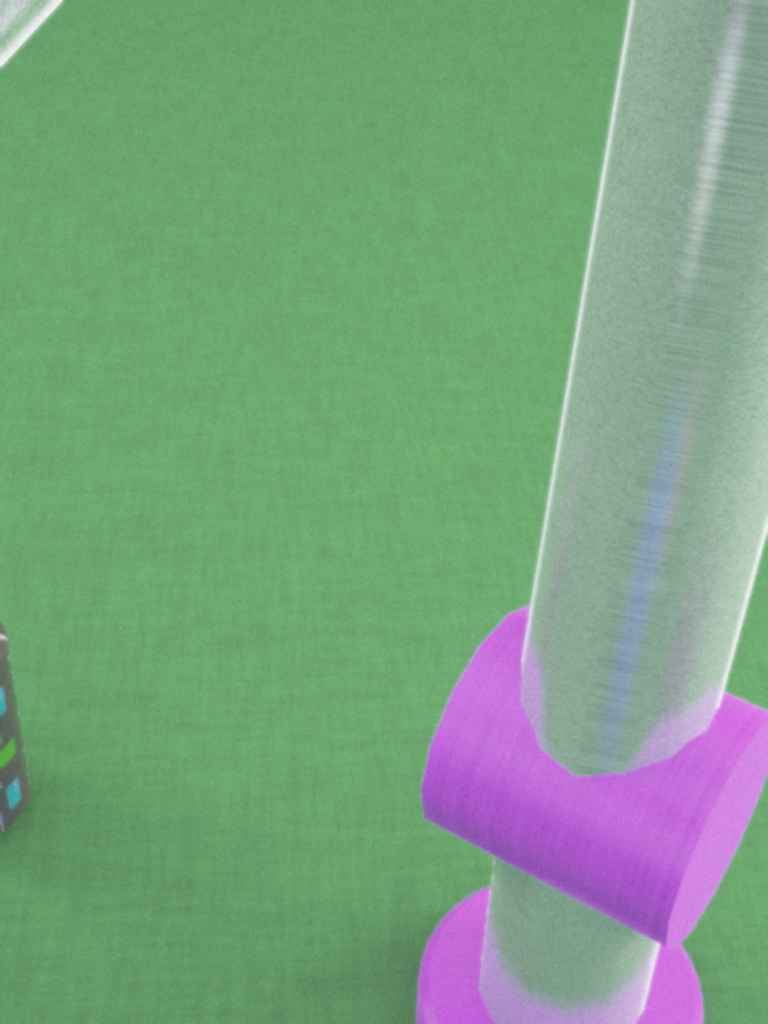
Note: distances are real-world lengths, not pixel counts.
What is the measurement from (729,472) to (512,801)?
15.8 centimetres

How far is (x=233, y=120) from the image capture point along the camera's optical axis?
4.716 feet

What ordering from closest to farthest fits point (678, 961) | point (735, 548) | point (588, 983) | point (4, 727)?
point (735, 548) → point (588, 983) → point (678, 961) → point (4, 727)

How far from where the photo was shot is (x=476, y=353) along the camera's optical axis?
113.7cm

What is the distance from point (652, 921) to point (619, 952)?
0.214ft

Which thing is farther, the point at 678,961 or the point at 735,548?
the point at 678,961

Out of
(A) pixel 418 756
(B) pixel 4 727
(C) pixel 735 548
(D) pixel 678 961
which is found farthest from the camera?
(A) pixel 418 756

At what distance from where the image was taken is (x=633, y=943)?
0.605 meters

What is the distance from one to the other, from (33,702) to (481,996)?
1.023 ft

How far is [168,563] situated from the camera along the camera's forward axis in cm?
93.9

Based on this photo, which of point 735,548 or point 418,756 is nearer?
point 735,548

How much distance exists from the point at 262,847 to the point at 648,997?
20.8 cm

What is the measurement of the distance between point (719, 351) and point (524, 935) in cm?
27.6

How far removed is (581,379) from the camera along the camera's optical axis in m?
0.477

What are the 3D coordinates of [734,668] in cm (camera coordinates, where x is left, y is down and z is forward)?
(-20.2, 9.0, 88.5)

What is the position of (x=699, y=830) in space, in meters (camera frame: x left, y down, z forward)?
(-0.108, 0.109, 0.525)

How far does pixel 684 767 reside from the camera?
0.535 meters

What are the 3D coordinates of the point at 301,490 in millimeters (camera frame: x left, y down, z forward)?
(54, -14, 1000)

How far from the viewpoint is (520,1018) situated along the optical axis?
64.0 centimetres

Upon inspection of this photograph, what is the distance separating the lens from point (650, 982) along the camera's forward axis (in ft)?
2.220

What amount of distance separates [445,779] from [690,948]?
23.2 cm

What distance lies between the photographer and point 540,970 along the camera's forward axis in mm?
615
